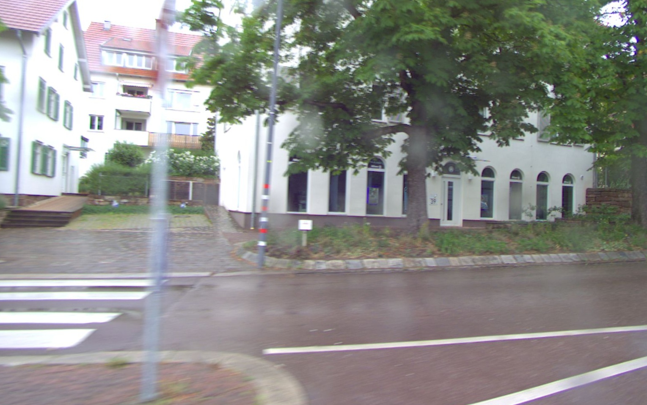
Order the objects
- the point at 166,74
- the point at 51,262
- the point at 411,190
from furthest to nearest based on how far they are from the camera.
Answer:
the point at 411,190 > the point at 51,262 > the point at 166,74

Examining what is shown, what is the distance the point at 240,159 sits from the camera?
1642 centimetres

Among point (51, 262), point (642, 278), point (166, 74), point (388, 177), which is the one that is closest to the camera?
point (166, 74)

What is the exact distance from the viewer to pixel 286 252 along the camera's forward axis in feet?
28.7

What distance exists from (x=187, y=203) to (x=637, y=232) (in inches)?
693

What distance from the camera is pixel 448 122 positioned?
36.7 ft

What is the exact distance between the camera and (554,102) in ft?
34.8

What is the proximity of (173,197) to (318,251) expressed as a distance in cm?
1347

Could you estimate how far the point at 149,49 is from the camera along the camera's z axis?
2.44m

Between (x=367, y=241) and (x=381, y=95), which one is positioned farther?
(x=381, y=95)

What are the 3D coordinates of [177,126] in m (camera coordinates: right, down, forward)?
(-13.96, -6.92, 39.44)

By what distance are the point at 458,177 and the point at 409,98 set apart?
364 inches

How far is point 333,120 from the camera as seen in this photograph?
1167cm

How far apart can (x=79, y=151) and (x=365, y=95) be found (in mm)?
23773

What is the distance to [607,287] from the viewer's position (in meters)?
6.68

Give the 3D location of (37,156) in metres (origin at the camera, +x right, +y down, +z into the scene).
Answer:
(-12.93, -1.97, 18.58)

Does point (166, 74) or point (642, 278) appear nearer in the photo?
point (166, 74)

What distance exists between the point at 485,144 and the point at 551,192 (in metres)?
4.70

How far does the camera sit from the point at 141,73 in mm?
2263

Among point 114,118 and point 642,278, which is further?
point 114,118

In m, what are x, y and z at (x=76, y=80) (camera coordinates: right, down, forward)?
(-14.71, -6.99, 24.42)

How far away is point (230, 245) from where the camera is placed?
1046 cm

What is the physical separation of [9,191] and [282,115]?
11543mm
